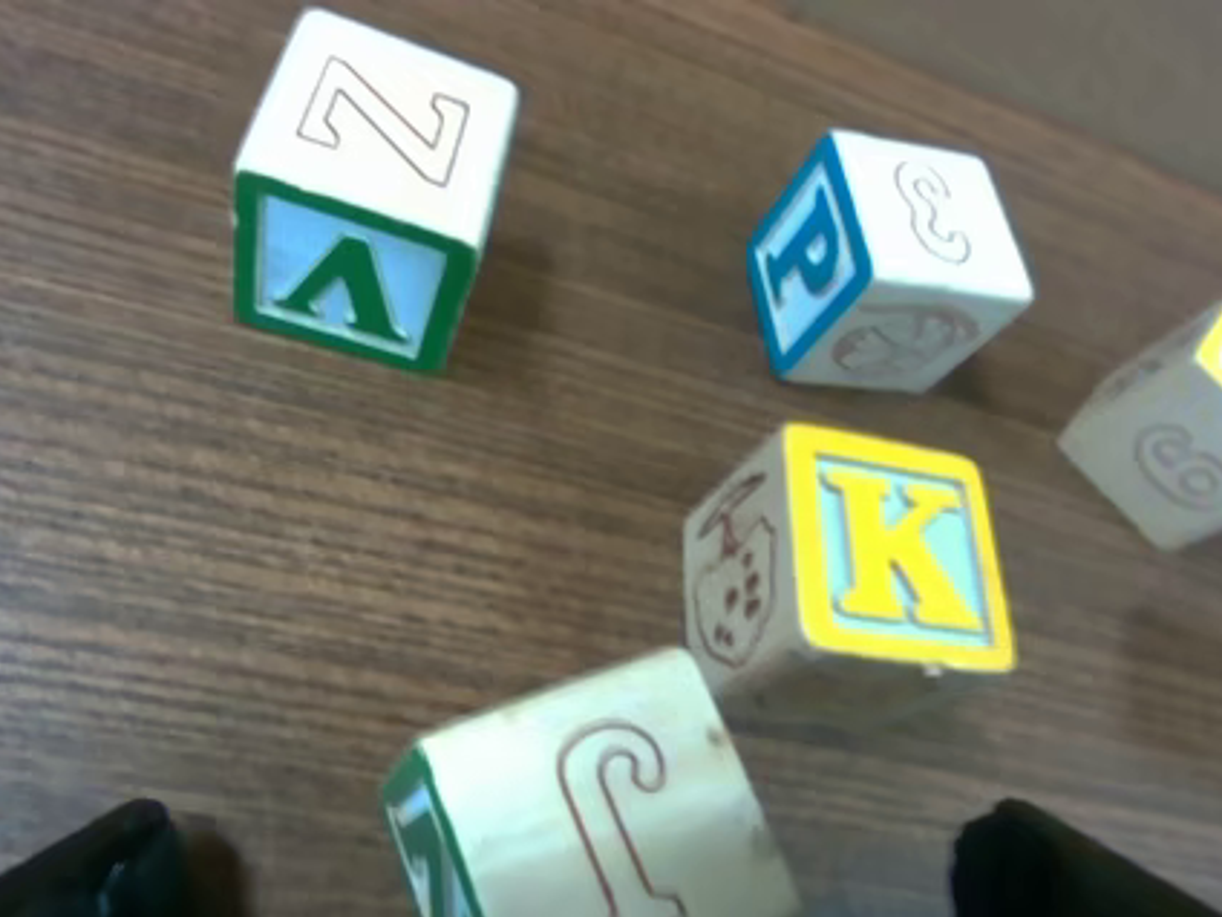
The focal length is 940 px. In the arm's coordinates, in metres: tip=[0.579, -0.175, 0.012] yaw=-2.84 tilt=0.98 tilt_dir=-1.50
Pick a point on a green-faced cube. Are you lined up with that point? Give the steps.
Green-faced cube: at (370, 160)
Going straight down, the gripper lands at: (576, 852)
Offset right in the image ≈ -0.031 m
Offset up in the image ≈ 0.077 m
Image right, in the arm's axes = (cos(yaw), sin(yaw)) = (cos(-2.84), sin(-2.84)) = (-0.955, -0.297)
Image up, in the arm's axes = (-sin(yaw), cos(yaw)) = (0.297, -0.955)
Move = offset right · image right + offset up · image up = -0.031 · (-0.955, -0.297) + 0.077 · (0.297, -0.955) = (0.052, -0.064) m
New position = tip + move = (0.579, -0.175) + (0.052, -0.064) = (0.631, -0.239) m
Length of the move = √(0.052² + (-0.064)²) = 0.082 m
Lined up (within 0.02 m)? 0.082 ≥ 0.02, so no
